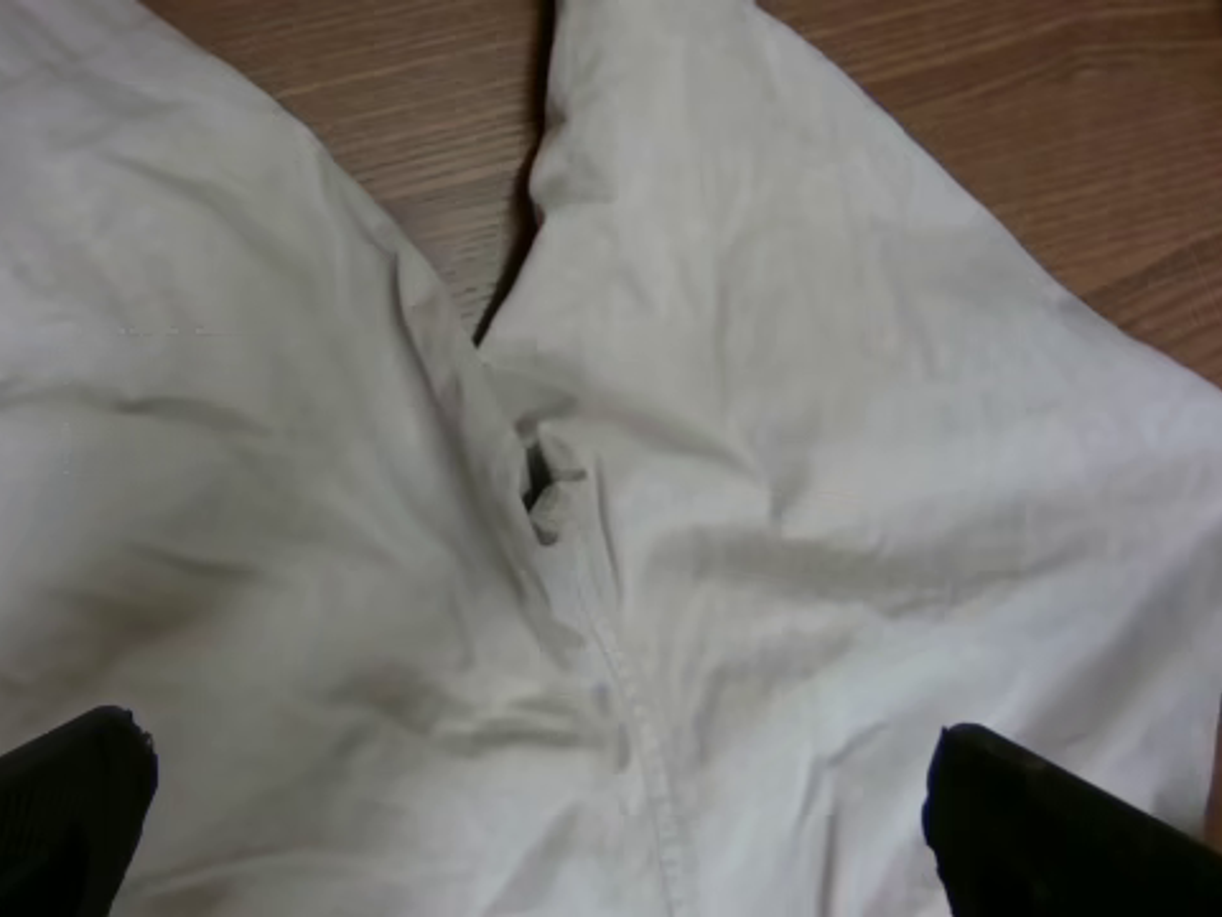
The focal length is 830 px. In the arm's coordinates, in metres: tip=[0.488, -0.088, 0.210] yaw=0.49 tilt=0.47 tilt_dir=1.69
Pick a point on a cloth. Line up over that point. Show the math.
Cloth: pixel (133, 408)
Going straight down, the gripper lands at: (431, 540)
Gap right in the image: about -0.104 m
Gap up in the image: about 0.047 m
Image right, in the arm's axes = (cos(yaw), sin(yaw)) = (cos(0.49), sin(0.49)) = (0.882, 0.471)
Image up, in the arm's axes = (-sin(yaw), cos(yaw)) = (-0.471, 0.882)
Move = gap right * image right + gap up * image up = -0.104 * (0.882, 0.471) + 0.047 * (-0.471, 0.882) = (-0.114, -0.008) m
New position = tip + move = (0.488, -0.088) + (-0.114, -0.008) = (0.374, -0.096) m
Length of the move = sqrt((-0.114)^2 + (-0.008)^2) = 0.114 m
Already lined up (within 0.02 m)? 0.114 >= 0.02, so no
